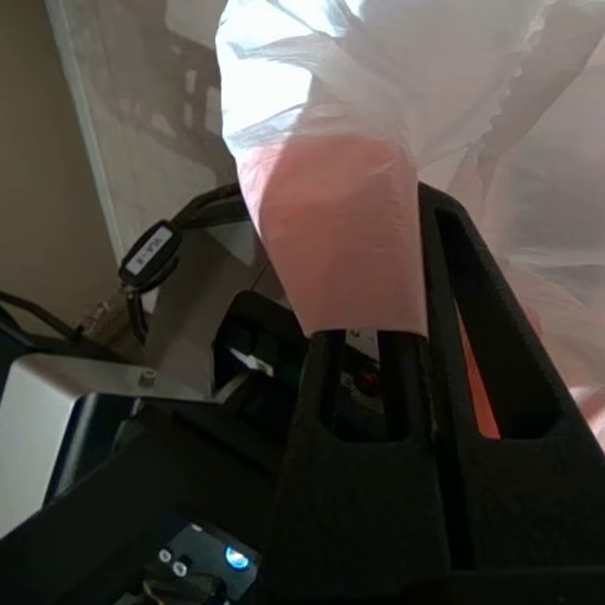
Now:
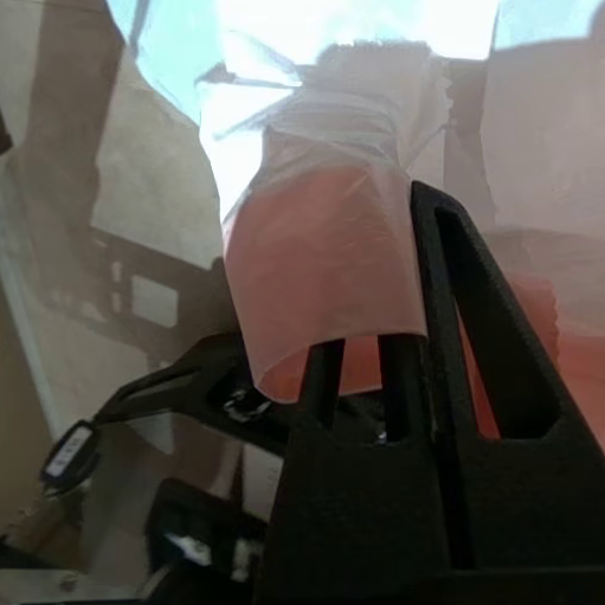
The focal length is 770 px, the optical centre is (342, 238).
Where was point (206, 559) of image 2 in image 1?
[273, 376]
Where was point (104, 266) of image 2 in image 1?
[178, 75]
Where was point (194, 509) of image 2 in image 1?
[264, 327]
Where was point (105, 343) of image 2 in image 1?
[174, 159]
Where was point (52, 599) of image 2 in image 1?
[130, 392]
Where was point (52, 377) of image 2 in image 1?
[117, 190]
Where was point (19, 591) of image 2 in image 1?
[97, 381]
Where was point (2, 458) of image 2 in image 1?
[66, 266]
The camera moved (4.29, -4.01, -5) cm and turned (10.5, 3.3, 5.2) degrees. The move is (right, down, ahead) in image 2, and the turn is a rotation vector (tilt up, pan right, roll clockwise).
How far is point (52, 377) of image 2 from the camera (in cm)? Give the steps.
Match in image 1: (117, 190)
Lens distortion: small
With the camera's turn undone = (117, 190) rotated by (-10.5, -3.3, -5.2) degrees = (69, 355)
Disparity in y = 355 − 377 = -22 px
Pixels from centre = 355 − 238 = 117 px
Depth = (focal length × move down − pixels from centre × move ahead) / disparity = (770 × (-4.01) − 117 × (-5)) / (-22) = (-3087.7 − (-585)) / (-22) = -2502.7 / (-22) = 113.8 cm
